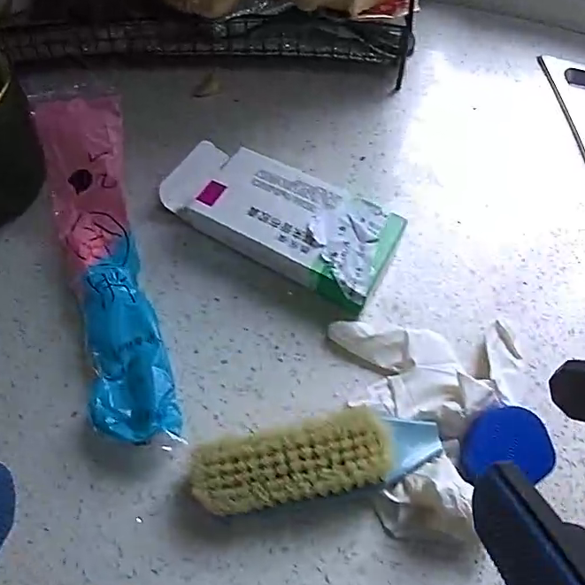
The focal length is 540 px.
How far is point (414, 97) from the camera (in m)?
0.37
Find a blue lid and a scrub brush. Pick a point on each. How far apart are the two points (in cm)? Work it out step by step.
Blue lid: at (504, 434), depth ≈ 23.4 cm
Scrub brush: at (351, 450), depth ≈ 23.0 cm
Difference in the image plane ≈ 7.9 cm
Depth difference = 23.4 - 23.0 = 0.4 cm
Total distance = √(difference in the image plane² + depth difference²) = √(7.9² + 0.4²) = 7.9 cm
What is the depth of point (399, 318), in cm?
29.1
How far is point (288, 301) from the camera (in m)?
0.30
